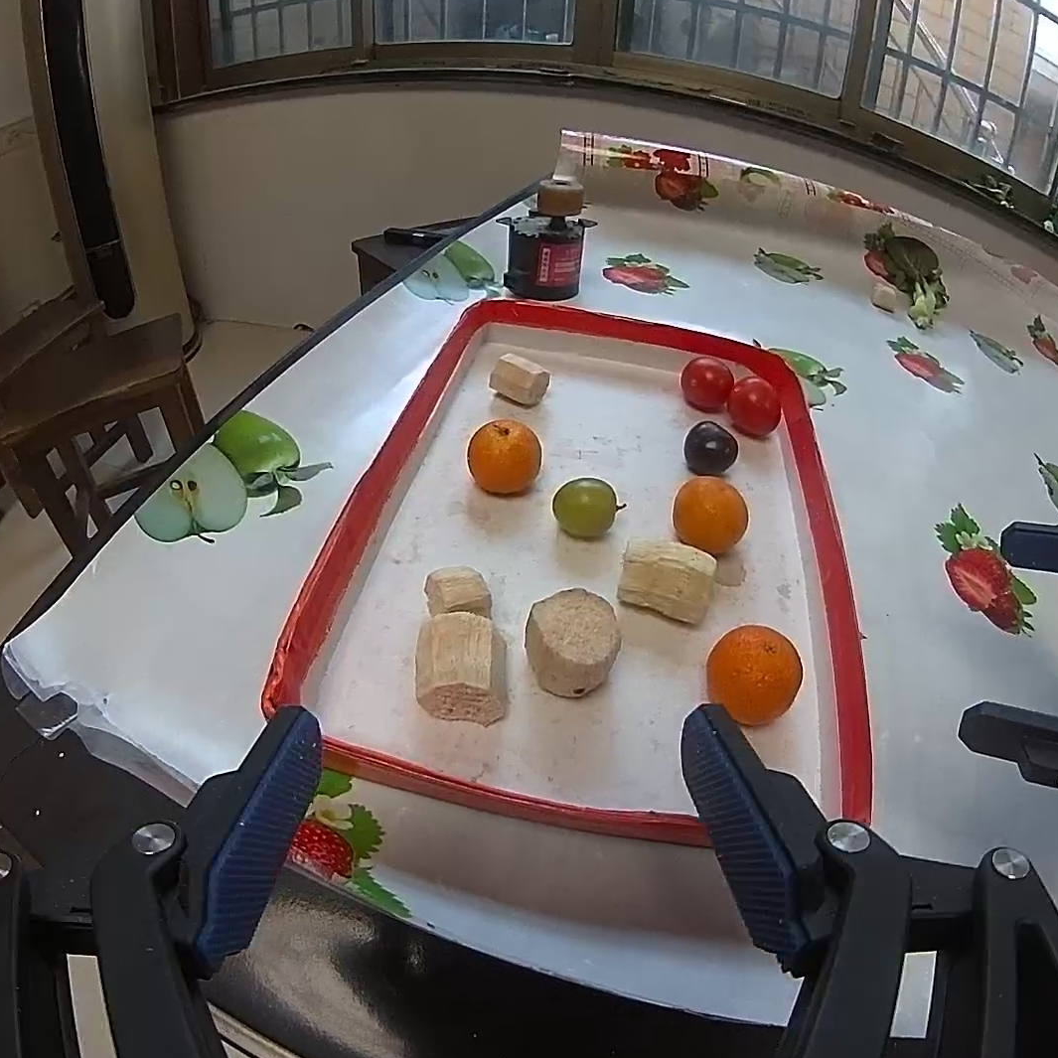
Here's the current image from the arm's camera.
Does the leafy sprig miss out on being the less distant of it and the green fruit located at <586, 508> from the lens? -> yes
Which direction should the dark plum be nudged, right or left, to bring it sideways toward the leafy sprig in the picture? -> right
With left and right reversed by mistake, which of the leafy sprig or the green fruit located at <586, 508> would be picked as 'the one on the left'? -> the leafy sprig
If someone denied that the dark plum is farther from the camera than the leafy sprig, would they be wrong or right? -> right
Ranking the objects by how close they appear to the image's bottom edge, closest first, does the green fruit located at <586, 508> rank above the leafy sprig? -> yes
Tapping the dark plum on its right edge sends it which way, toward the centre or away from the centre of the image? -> toward the centre
